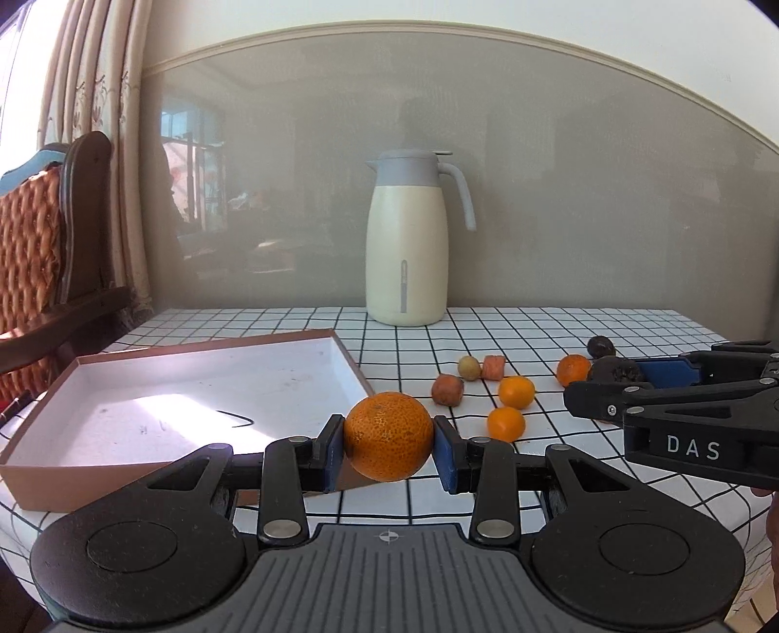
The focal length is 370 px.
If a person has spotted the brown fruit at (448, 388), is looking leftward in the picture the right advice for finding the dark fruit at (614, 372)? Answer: no
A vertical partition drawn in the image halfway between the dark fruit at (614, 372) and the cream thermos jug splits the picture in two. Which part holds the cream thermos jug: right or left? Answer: left
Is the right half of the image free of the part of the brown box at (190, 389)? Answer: yes
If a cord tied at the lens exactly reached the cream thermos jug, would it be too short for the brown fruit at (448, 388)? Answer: no
